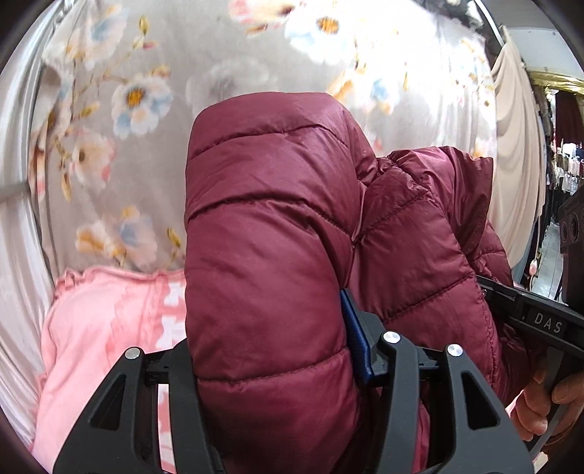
<question>Depth-wise, which is further back, the dark red quilted puffer jacket near (270,226) or the grey floral bedsheet near (175,73)?</question>
<answer>The grey floral bedsheet.</answer>
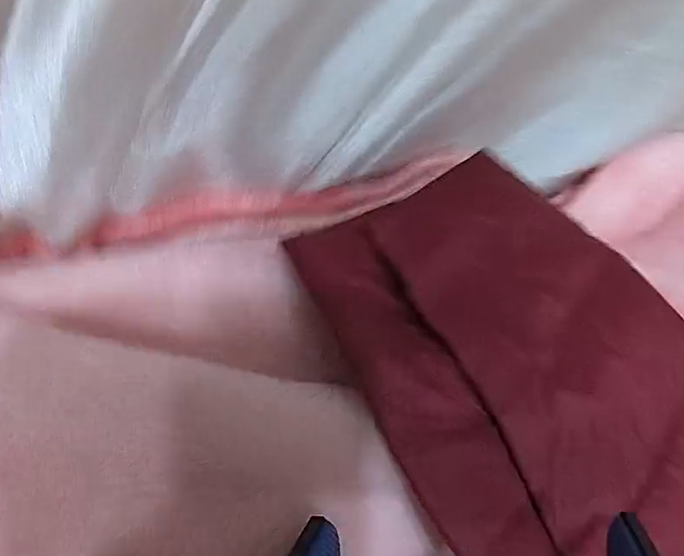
<question>Depth-wise, which is further back, the pink blanket near (40,444) or pixel (461,241)?</question>
<answer>Pixel (461,241).</answer>
